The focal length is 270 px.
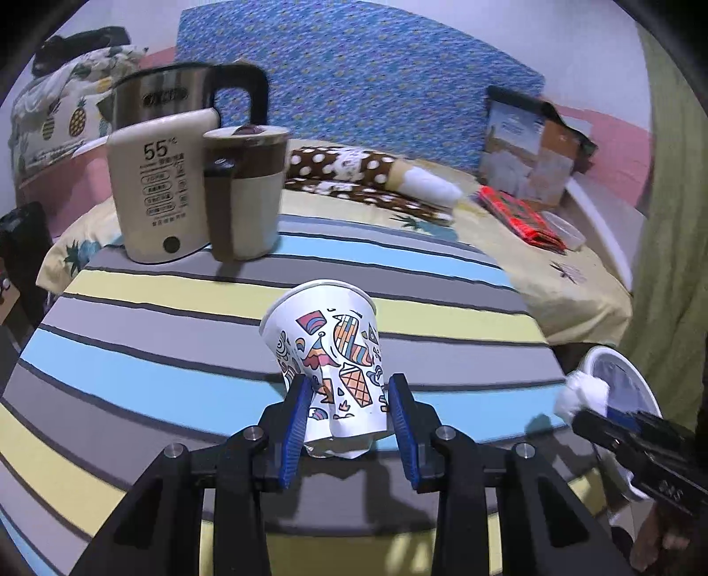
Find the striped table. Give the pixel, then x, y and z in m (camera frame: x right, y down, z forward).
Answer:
(155, 355), at (-0.153, 0.035, 0.171)

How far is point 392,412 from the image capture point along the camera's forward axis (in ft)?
0.343

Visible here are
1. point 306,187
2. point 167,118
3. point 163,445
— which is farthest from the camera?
point 306,187

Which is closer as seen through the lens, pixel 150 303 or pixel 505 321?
pixel 150 303

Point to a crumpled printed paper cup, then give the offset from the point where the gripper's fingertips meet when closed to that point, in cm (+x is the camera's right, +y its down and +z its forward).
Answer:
[330,355], offset (-0.9, -1.5, -1.2)

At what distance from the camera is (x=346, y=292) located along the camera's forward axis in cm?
14.1

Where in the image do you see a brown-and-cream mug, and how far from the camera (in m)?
(246,191), 0.214 m

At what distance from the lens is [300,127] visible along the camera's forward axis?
107.8 cm

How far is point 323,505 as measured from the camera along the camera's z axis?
12.5cm

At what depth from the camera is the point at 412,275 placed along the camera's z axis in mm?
307

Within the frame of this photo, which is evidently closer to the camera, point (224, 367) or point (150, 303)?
point (224, 367)

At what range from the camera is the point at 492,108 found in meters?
0.959

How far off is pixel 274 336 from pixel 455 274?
0.872 feet

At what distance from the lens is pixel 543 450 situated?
0.162m

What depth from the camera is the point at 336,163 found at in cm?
61.4

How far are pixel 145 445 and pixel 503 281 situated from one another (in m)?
0.435

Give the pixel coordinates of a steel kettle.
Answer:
(177, 95)

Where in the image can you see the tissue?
(582, 395)

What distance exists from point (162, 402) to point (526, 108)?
4.672 feet

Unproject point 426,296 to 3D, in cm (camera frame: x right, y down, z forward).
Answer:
(8.1, -1.5, 28.3)

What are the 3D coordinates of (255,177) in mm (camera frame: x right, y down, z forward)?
(-85, -119, 214)

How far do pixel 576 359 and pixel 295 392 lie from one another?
3.946ft
